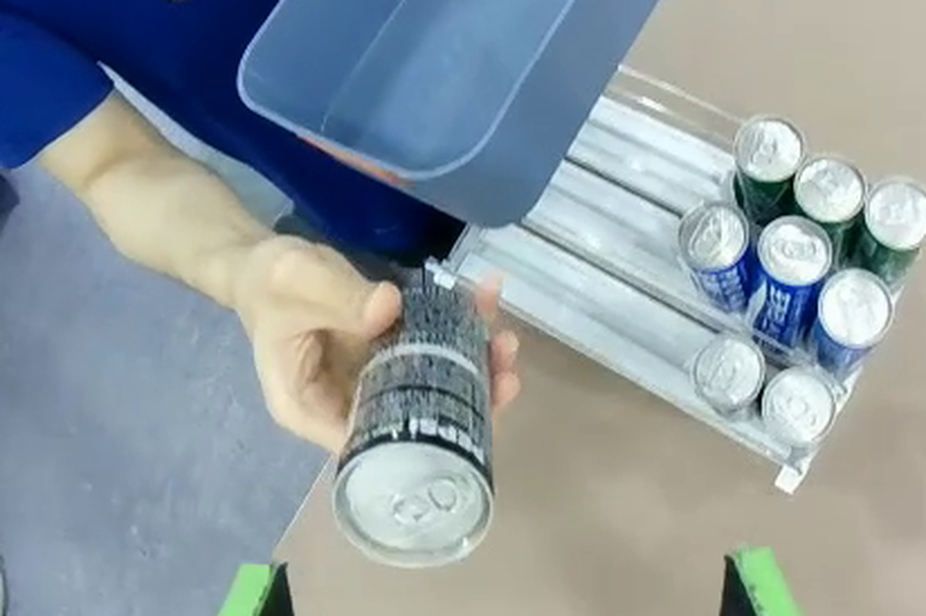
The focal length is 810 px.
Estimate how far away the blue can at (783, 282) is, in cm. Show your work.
True size: about 4.4 cm
Endpoints: (757, 277), (819, 289)
Apparent size = sqrt((819 - 757)^2 + (289 - 277)^2) = 63 px
Distance = focal length * true size / apparent size = 810 * 4.4 / 63 = 56.6 cm
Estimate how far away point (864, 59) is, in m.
0.69
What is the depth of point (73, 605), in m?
1.85
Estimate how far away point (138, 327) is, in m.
1.99
